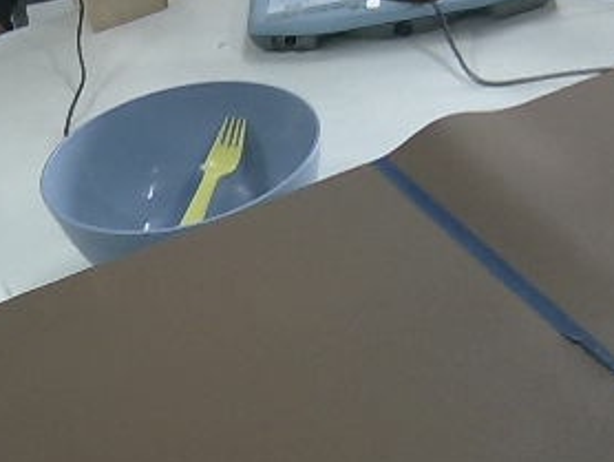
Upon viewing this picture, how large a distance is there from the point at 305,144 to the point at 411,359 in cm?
19.9

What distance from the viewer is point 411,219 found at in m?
0.533

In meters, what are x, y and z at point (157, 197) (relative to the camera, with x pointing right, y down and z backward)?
(-0.096, -0.022, -0.660)

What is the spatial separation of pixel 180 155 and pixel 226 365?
22.7 cm

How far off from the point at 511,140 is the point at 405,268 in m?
0.105

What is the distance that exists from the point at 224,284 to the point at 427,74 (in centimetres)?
31.1

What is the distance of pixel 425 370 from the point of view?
1.508ft

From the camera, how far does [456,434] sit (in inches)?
16.98

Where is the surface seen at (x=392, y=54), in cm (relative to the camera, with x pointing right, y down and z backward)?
(6.3, -13.3, -80.3)

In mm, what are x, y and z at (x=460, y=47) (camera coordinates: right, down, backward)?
(112, -134, -788)

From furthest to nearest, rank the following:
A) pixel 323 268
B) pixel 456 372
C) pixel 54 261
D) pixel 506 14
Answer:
pixel 506 14 > pixel 54 261 > pixel 323 268 > pixel 456 372

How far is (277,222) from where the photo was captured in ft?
1.805

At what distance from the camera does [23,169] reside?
79.3 centimetres

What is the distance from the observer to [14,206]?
76.1cm

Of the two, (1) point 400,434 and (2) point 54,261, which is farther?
(2) point 54,261

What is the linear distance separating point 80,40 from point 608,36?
44.6 cm

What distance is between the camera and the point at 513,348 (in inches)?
18.12

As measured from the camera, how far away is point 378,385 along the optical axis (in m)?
0.457

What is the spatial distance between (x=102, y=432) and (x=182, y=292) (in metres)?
0.090

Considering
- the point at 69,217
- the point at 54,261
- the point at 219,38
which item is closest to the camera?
the point at 69,217

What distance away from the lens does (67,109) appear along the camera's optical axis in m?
0.845

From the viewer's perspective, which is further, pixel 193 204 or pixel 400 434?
pixel 193 204

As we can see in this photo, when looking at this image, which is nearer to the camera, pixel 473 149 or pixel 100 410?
pixel 100 410
